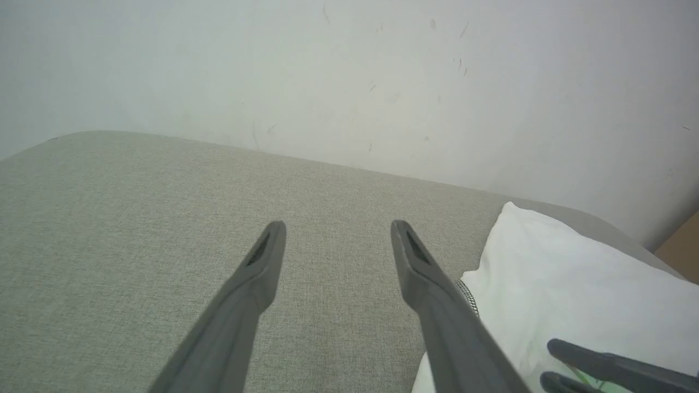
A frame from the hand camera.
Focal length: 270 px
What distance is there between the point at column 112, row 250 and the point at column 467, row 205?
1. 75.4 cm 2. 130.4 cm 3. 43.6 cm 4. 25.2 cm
3.
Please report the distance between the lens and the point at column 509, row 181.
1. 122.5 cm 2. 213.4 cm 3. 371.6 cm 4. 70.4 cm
4.
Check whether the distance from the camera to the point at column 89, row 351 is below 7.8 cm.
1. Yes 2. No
2.
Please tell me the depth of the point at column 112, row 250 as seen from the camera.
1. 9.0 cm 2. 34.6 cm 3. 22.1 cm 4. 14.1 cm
3.
